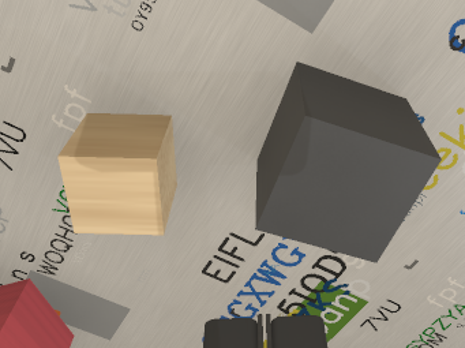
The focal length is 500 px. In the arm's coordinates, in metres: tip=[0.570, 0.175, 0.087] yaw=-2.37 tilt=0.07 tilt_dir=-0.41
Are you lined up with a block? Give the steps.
Block: at (341, 164)
Going straight down, the gripper lands at: (264, 173)
Gap right in the picture ≈ 0.024 m
Gap up in the picture ≈ 0.030 m
Picture right, in the arm's axes = (cos(yaw), sin(yaw)) = (cos(-2.37), sin(-2.37)) = (-0.717, -0.697)
Picture up, in the arm's axes = (-sin(yaw), cos(yaw)) = (0.697, -0.717)
Move = gap right × picture right + gap up × picture up = 0.024 × (-0.717, -0.697) + 0.030 × (0.697, -0.717) = (0.004, -0.038) m
Goal = tip + move = (0.570, 0.175) + (0.004, -0.038) = (0.574, 0.137) m
Length of the move = √(0.004² + (-0.038)²) = 0.038 m
Lined up (within 0.02 m)? 0.038 ≥ 0.02, so no
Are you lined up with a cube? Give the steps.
Cube: at (120, 174)
Going straight down, the gripper lands at: (264, 173)
Gap right in the picture ≈ -0.046 m
Gap up in the picture ≈ 0.021 m
Picture right, in the arm's axes = (cos(yaw), sin(yaw)) = (cos(-2.37), sin(-2.37)) = (-0.717, -0.697)
Picture up, in the arm's axes = (-sin(yaw), cos(yaw)) = (0.697, -0.717)
Move = gap right × picture right + gap up × picture up = -0.046 × (-0.717, -0.697) + 0.021 × (0.697, -0.717) = (0.048, 0.017) m
Goal = tip + move = (0.570, 0.175) + (0.048, 0.017) = (0.618, 0.192) m
Length of the move = √(0.048² + 0.017²) = 0.051 m
Lined up (within 0.02 m)? 0.051 ≥ 0.02, so no
